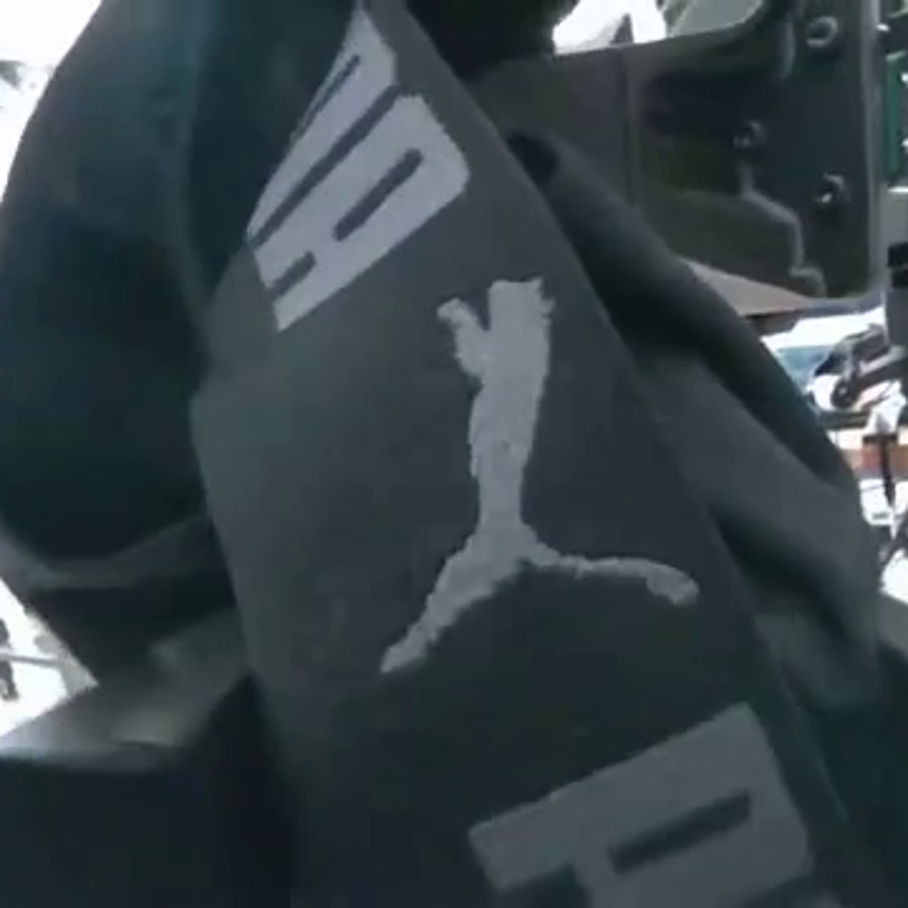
Under 20 millimeters from my fingertips to the grey printed logo at <500, 417>? Format: JSON

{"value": false}

